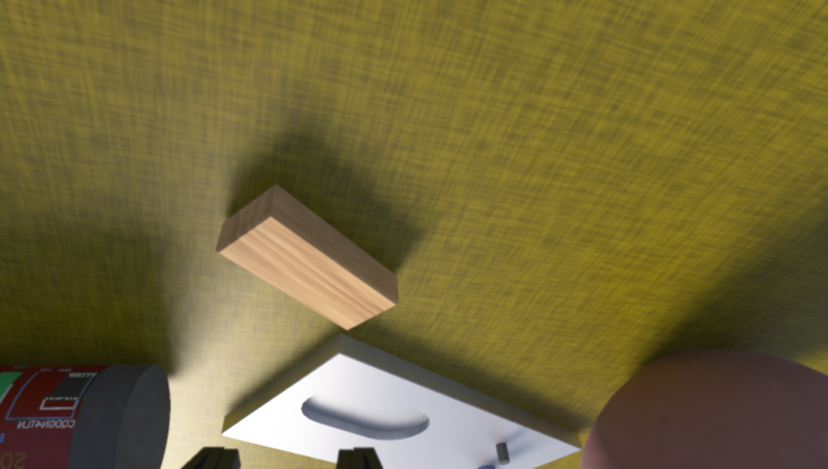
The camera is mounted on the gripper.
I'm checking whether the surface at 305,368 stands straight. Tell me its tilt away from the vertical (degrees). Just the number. 1
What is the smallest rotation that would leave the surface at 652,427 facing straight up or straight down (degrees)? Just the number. 73
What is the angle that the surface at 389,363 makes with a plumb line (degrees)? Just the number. 0
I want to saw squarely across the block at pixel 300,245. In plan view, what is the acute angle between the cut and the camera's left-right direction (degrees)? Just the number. 33
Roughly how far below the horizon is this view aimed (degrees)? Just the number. 44
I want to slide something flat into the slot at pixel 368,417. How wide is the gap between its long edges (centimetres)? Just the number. 4
